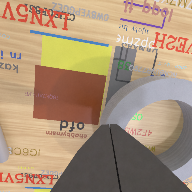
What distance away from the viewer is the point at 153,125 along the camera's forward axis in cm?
13.4

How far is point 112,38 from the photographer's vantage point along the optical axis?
0.362ft

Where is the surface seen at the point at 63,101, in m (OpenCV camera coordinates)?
(-0.031, 0.005, 0.121)

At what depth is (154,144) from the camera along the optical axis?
0.459ft

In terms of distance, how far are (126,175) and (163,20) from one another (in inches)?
4.91

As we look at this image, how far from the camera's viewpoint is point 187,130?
131 millimetres

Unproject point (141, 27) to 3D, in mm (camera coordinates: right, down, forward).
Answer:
(40, -60, 110)

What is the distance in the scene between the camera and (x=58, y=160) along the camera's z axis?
13.6 cm

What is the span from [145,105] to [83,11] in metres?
0.094

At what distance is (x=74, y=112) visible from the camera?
0.124m

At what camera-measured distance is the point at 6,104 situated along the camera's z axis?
118 millimetres

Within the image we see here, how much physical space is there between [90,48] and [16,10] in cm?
6.5

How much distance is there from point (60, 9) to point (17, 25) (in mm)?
38

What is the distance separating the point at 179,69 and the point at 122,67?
0.058 m

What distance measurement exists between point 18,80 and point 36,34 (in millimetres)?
44

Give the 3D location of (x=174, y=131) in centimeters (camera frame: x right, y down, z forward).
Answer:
(8.7, 3.9, 13.7)

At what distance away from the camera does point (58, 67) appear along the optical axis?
113mm

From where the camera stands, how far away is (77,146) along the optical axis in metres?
0.134
